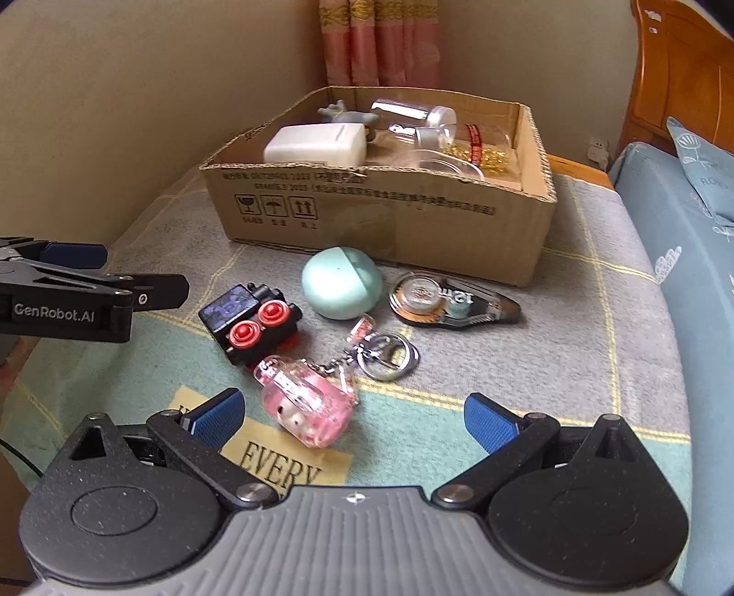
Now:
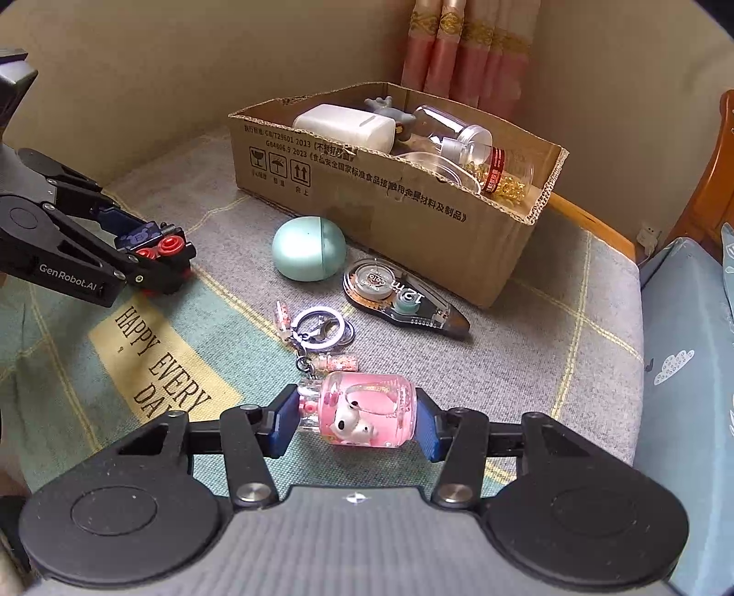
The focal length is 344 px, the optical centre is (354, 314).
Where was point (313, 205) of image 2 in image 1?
[324, 236]
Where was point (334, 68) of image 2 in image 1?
[263, 86]
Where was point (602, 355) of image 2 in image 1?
[625, 289]
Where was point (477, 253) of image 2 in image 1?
[510, 239]
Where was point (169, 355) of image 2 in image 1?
[252, 444]
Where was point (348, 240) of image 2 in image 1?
[375, 260]
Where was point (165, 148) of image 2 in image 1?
[127, 221]
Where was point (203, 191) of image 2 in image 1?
[193, 254]
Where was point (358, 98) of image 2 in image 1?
[307, 110]
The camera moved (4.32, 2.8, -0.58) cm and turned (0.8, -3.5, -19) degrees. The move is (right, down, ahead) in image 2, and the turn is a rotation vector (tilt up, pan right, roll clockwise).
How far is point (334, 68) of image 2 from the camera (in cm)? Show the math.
In image 1: (263, 86)
Lens distortion: too large to triangulate
Depth ≈ 49.6 cm
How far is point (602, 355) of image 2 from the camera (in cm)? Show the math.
In image 1: (625, 289)
Lens distortion: too large to triangulate
Depth ≈ 20.6 cm
